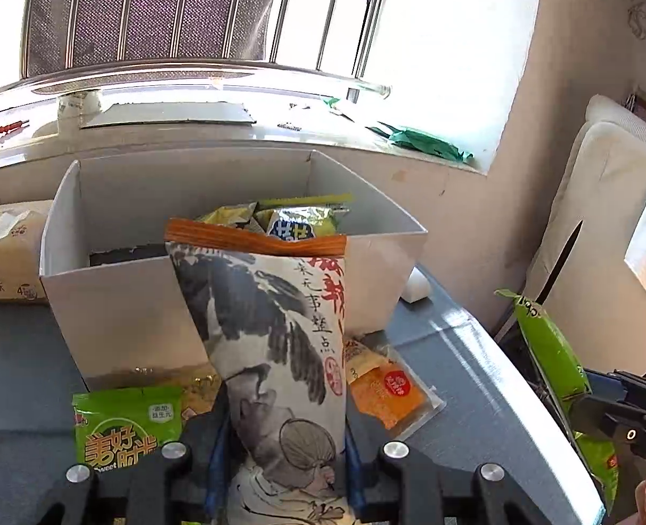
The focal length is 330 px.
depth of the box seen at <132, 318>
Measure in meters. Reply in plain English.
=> Seen from the camera, the box seen at <132, 318> lies at a depth of 0.168 m.
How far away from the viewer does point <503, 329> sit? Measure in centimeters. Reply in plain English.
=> Point <503, 329> has a depth from the camera of 130.7 cm.
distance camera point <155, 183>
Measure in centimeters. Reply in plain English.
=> Point <155, 183> appears at a camera distance of 31.6 cm.
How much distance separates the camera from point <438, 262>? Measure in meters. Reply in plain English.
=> Point <438, 262> appears at a camera distance of 0.773 m.
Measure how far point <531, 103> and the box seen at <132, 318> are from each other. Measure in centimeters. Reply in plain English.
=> The estimated distance from the box seen at <132, 318> to point <531, 103> is 85.1 cm.
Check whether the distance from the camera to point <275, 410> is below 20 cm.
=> yes
